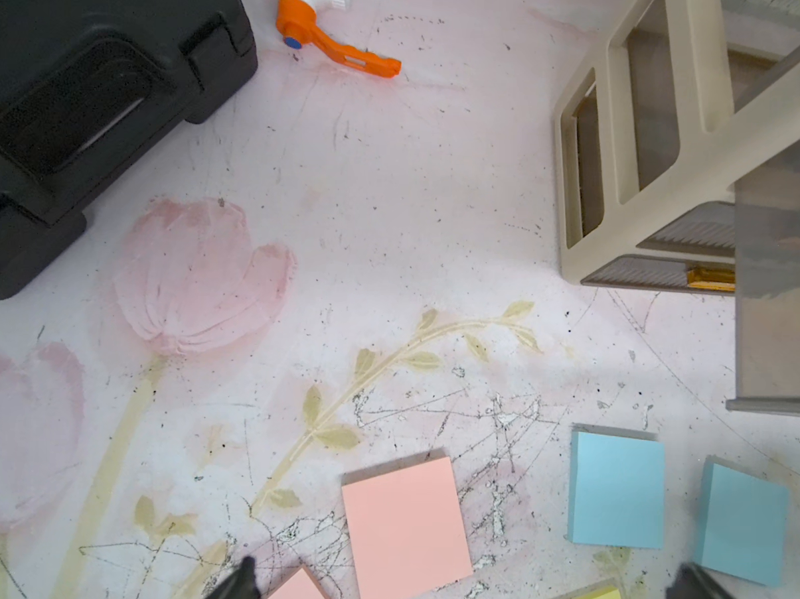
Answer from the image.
Prompt: Splitting the image down the middle and listing items per half, on which half's list, left or right, does the black case near (10, 105) not appear?
Response: right

Prompt: In the camera image, if the gripper moves a little to the right, is it moving toward or away from the orange-handled valve near (296, 17)?
Response: away from

